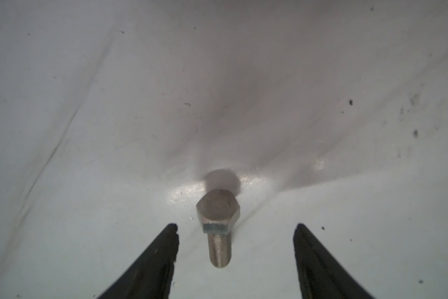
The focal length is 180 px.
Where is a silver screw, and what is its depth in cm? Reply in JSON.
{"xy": [217, 206], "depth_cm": 10.4}
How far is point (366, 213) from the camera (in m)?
0.117
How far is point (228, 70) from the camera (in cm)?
9.5
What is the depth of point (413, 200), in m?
0.112
